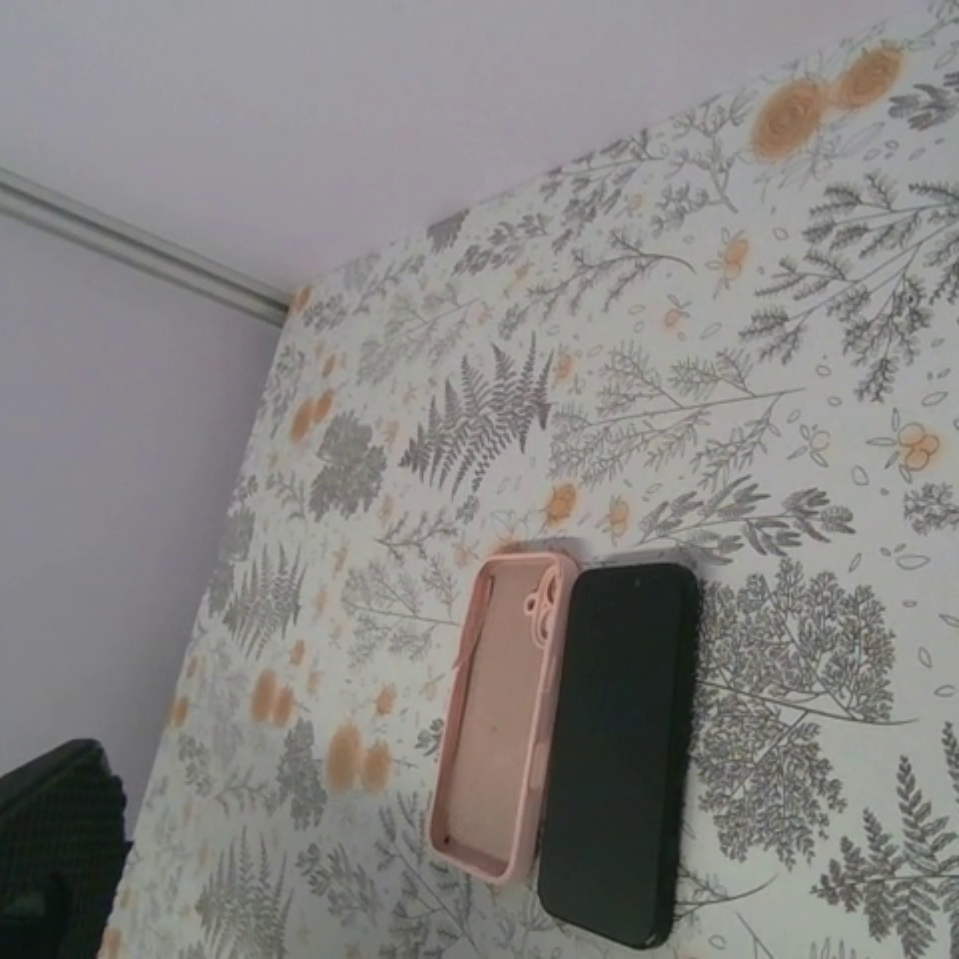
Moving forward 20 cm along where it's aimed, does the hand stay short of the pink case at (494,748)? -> yes
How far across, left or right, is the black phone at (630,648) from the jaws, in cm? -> right: 3.1 cm
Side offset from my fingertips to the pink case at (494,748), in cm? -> left: 2.9 cm
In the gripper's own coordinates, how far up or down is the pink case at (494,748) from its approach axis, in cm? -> down: 22.1 cm
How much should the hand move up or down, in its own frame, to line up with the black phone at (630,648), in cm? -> down: 14.4 cm
